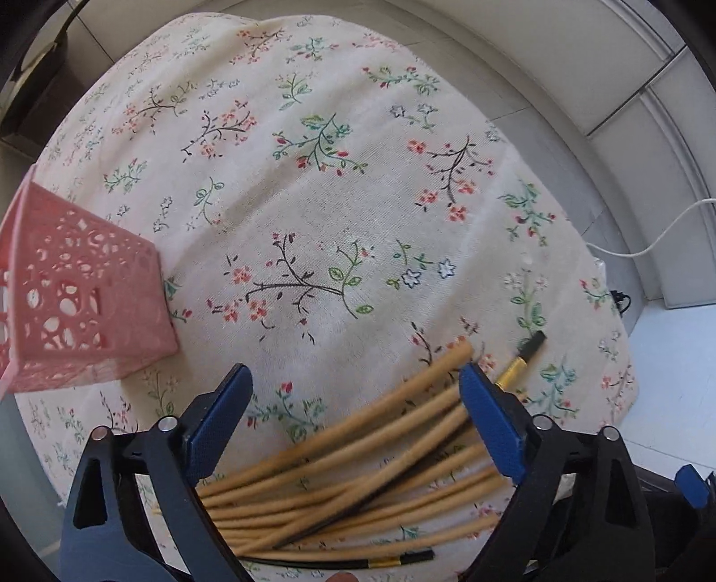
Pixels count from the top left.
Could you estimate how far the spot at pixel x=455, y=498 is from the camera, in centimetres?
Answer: 11.4 cm
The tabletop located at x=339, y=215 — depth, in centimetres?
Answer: 13.4 cm
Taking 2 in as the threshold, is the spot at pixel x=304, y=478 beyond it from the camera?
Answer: Yes
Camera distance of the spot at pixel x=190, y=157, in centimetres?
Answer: 13.8 cm
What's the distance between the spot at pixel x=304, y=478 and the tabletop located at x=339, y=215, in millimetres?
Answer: 139 mm
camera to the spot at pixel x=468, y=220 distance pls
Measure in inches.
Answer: 5.3 in
